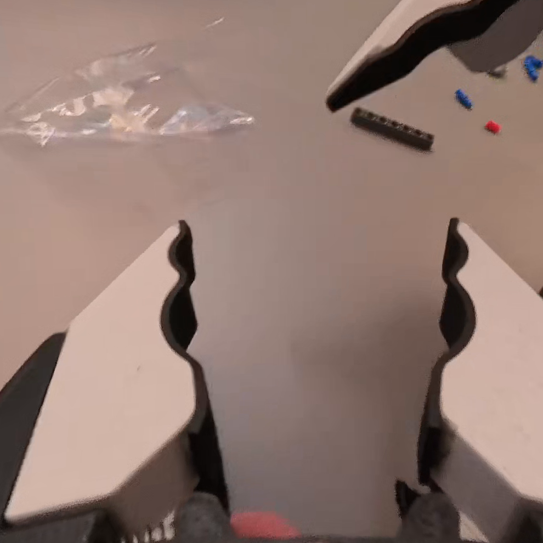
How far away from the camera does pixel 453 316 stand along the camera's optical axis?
0.318 feet

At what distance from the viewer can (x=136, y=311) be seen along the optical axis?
9.8cm

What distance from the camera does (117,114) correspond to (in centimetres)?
24.8

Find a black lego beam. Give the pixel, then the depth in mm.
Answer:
(391, 129), 271 mm

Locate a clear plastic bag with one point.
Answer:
(124,106)

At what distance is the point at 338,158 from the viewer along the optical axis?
0.259 m

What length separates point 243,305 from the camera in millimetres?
201

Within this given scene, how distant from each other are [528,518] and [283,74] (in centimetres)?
28.7

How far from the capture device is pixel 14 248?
20.0 cm

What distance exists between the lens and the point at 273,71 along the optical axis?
0.291m

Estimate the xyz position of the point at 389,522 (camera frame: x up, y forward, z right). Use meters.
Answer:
(-0.094, 0.163, 0.046)

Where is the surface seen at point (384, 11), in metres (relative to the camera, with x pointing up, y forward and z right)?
(0.215, 0.356, 0.097)

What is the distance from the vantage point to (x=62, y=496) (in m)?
0.064
